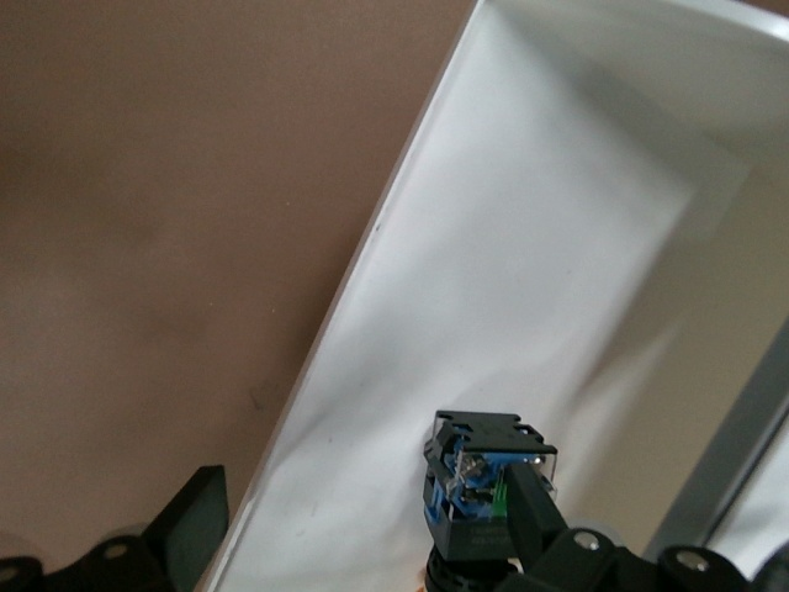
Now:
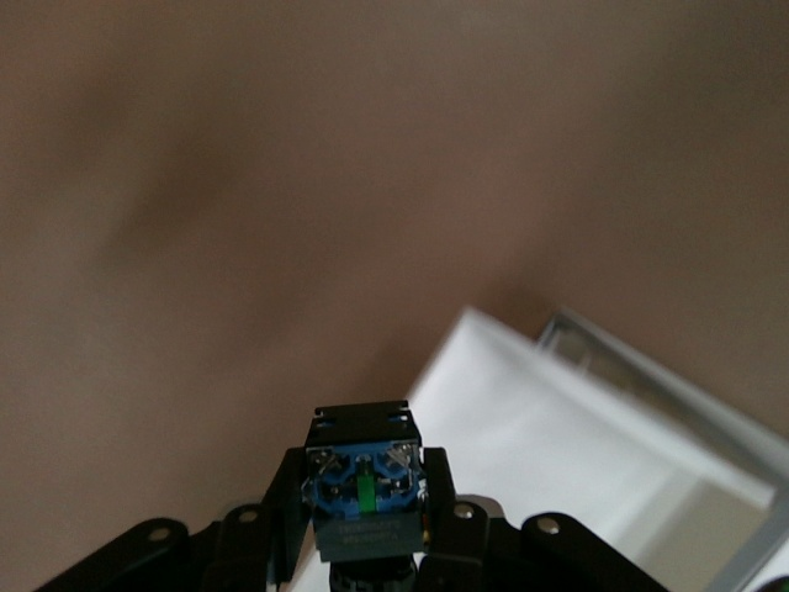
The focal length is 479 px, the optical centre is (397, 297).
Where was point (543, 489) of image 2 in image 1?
[502, 225]
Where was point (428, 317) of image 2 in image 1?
[322, 155]
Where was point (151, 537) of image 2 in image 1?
on the gripper
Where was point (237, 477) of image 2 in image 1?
[80, 416]
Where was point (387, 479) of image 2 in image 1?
moved
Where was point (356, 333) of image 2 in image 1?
[226, 184]
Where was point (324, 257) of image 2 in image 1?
[165, 70]
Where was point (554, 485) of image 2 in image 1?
[519, 217]
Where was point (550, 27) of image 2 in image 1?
out of view
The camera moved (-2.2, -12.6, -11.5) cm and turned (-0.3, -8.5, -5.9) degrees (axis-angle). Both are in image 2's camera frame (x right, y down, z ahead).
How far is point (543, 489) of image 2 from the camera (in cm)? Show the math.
In image 1: (502, 225)
Lens distortion: small
Corrected for the turn = (502, 225) rotated by (0.3, 8.5, 5.9) degrees = (587, 235)
Disparity in y = 235 - 489 = -254 px
Pixels from centre = 235 - 297 = -62 px
Depth = (focal length * move down - pixels from centre * move ahead) / disparity = (479 * (-12.6) - (-62) * (-11.5)) / (-254) = (-6035.4 - 713) / (-254) = -6748.4 / (-254) = 26.6 cm
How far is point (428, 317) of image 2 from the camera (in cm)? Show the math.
In image 1: (322, 155)
Lens distortion: small
Corrected for the turn = (322, 155) rotated by (0.3, 8.5, 5.9) degrees = (408, 150)
Disparity in y = 150 - 317 = -167 px
Pixels from centre = 150 - 297 = -147 px
Depth = (focal length * move down - pixels from centre * move ahead) / disparity = (479 * (-12.6) - (-147) * (-11.5)) / (-167) = (-6035.4 - 1690.5) / (-167) = -7725.9 / (-167) = 46.3 cm
